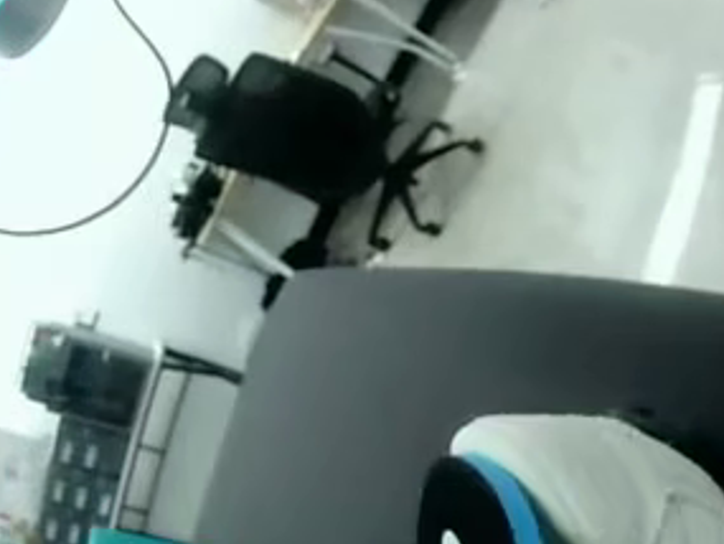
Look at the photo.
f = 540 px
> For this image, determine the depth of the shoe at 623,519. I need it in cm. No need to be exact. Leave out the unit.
9
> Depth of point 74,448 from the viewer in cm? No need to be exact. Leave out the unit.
223
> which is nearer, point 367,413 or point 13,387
point 367,413
